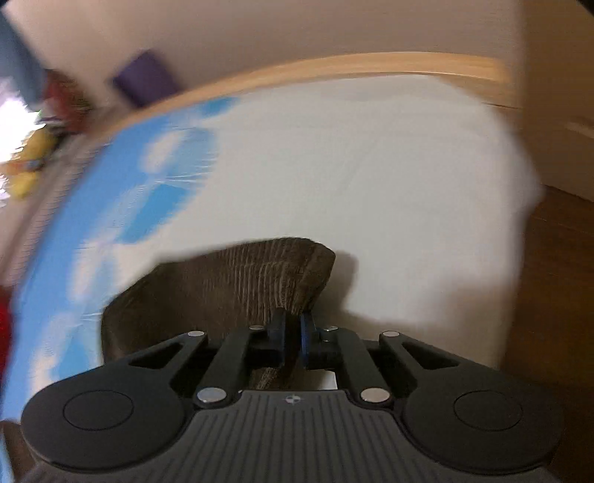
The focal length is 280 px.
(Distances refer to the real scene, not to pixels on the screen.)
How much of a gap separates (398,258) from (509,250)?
94 mm

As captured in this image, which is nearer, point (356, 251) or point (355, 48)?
point (356, 251)

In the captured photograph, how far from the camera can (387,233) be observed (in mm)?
221

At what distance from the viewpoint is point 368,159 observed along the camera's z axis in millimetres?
270

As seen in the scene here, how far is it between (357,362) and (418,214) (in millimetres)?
180

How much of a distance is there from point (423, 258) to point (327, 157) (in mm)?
159

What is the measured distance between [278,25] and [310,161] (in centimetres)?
67.5

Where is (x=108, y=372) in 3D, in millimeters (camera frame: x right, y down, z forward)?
(-50, 33, 57)

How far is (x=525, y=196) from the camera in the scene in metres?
0.181

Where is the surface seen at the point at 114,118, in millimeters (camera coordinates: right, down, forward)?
(-895, -655, 1052)

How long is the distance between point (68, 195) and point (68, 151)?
0.288m

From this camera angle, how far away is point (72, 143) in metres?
0.923

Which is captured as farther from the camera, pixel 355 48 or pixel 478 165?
pixel 355 48

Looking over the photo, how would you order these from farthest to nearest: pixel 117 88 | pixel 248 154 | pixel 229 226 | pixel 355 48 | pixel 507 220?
pixel 117 88, pixel 355 48, pixel 248 154, pixel 229 226, pixel 507 220

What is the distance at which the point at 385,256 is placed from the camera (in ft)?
0.697

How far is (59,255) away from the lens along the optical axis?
21.97 inches

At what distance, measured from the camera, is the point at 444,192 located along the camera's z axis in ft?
0.710

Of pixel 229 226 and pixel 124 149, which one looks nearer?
pixel 229 226

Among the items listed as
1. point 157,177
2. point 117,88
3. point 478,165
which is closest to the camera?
point 478,165

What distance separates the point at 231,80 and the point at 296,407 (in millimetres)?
605

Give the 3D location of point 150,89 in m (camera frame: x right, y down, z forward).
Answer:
(-0.611, -0.680, 0.915)

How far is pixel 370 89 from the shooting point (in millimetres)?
321

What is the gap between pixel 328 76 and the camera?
1.167ft
